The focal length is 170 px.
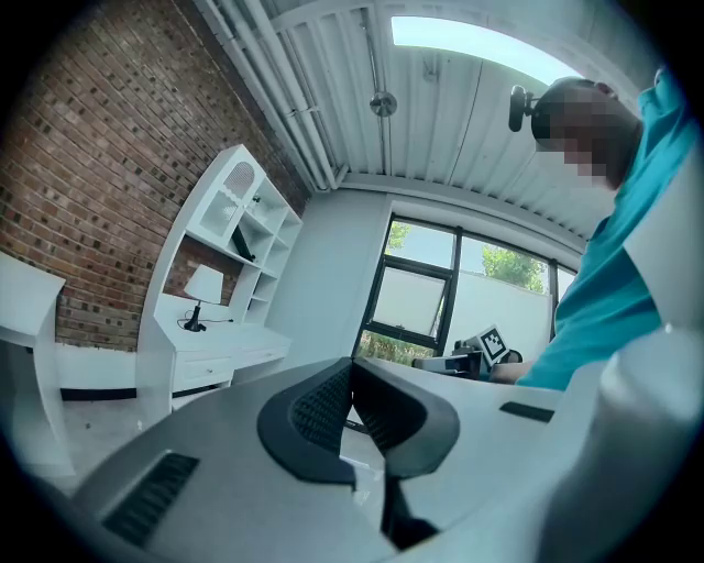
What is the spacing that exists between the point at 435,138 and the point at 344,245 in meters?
1.498

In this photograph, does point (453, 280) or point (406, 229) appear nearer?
point (453, 280)

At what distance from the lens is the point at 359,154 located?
1.770 meters

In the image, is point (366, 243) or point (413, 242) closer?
point (366, 243)

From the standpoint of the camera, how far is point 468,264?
189.7 cm

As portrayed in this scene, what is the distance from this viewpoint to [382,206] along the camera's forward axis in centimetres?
197.8

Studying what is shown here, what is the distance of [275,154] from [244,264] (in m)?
1.177

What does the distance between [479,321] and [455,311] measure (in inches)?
13.40

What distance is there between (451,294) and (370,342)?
3.660 ft

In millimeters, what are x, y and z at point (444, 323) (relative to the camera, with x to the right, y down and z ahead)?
(1091, 507, 1691)

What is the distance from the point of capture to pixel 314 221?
2099 mm

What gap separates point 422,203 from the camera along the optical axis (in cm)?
186.1

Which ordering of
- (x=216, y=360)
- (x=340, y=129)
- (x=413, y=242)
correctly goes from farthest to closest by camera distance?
1. (x=413, y=242)
2. (x=340, y=129)
3. (x=216, y=360)

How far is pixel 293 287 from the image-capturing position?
190.2cm

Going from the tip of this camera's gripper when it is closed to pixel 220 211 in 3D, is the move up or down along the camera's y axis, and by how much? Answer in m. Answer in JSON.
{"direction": "up", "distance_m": 0.478}

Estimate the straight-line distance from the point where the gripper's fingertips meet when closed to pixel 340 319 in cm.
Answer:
164.7

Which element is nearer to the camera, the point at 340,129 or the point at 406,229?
the point at 340,129

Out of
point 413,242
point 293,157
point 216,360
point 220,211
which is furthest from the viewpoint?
point 413,242

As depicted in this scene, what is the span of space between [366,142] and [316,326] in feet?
6.953

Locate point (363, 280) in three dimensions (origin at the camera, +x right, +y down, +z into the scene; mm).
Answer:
(164, 20, 1776)

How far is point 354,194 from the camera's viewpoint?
82.96 inches

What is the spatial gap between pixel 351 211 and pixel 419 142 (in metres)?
1.122

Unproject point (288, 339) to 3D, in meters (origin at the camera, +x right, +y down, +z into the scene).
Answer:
(-0.556, 0.564, 1.457)

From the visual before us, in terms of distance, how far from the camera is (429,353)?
1.707 m

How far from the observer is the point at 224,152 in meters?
0.830

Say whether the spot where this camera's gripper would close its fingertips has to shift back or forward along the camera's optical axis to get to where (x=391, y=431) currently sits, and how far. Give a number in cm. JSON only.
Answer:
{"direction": "back", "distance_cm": 4.2}

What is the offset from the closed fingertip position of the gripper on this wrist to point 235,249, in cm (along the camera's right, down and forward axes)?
(-98.3, -31.5, 116.6)
